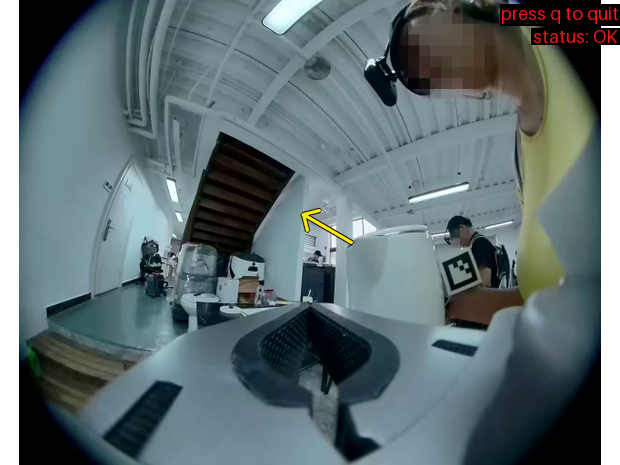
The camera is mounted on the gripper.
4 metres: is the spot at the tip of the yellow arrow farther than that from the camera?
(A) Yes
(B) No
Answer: B
